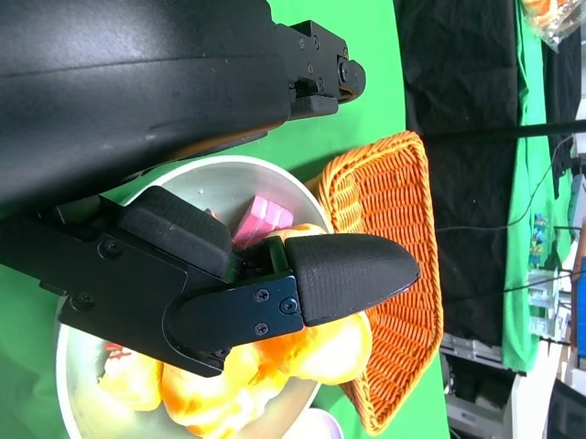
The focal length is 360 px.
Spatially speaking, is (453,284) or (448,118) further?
(453,284)

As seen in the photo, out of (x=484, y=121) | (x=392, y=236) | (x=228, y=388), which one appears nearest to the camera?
(x=228, y=388)

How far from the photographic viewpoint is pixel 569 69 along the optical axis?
97.1cm

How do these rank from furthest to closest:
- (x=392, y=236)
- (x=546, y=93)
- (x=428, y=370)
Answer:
(x=546, y=93) > (x=428, y=370) > (x=392, y=236)

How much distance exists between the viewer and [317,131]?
0.40m

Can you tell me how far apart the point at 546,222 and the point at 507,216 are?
229 millimetres

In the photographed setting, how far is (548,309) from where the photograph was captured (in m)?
0.91

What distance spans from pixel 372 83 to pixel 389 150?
16.7 cm

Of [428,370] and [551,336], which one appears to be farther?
[551,336]

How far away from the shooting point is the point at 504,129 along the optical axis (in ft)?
2.36

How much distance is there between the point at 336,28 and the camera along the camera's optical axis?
0.42 metres

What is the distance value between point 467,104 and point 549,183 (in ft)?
1.23

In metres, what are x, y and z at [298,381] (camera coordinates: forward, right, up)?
(0.276, -0.001, -0.125)

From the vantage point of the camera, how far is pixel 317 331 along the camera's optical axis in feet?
0.62

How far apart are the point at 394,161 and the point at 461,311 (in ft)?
2.42

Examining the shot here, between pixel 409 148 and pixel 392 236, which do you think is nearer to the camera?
pixel 409 148

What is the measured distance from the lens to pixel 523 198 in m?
0.81

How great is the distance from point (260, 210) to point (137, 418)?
0.498 ft

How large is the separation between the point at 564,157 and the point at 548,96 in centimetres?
24.6

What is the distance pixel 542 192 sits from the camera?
2.948ft

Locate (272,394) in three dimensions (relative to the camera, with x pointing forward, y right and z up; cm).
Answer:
(26.1, -2.0, -12.7)

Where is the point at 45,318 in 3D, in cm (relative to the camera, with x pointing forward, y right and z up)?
(22.4, -16.2, -6.2)

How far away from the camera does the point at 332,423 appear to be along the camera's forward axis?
0.41 metres
